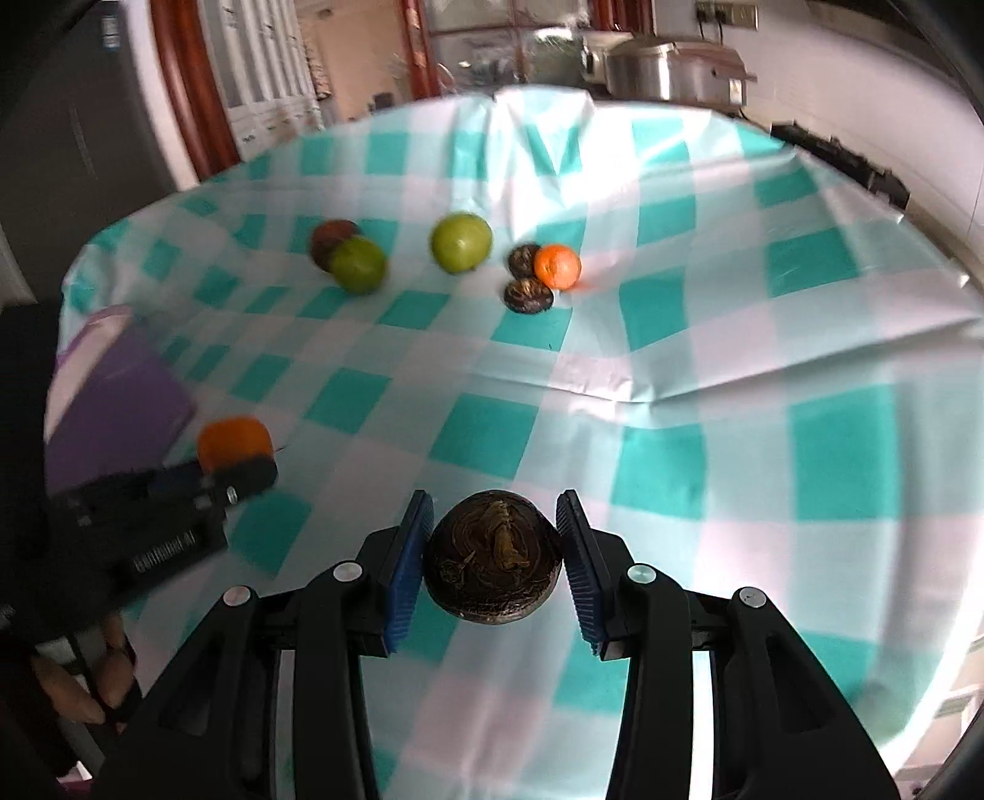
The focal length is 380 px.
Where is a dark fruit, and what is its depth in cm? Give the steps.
Position in the image: (524, 295)
Edge pixels: (503, 296), (553, 296)
Size in pixels = 553 - 503 = 50 px
Real size ~ 4.2 cm
Depth = focal length * real size / size in pixels = 380 * 4.2 / 50 = 31.9 cm
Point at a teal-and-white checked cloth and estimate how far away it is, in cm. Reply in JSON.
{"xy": [753, 390], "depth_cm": 16.1}
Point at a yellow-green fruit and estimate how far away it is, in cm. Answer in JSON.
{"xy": [462, 237], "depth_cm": 33.4}
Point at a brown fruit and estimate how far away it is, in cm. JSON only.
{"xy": [329, 234], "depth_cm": 37.3}
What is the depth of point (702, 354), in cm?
19.2
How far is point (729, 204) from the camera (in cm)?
22.1
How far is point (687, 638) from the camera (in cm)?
5.5
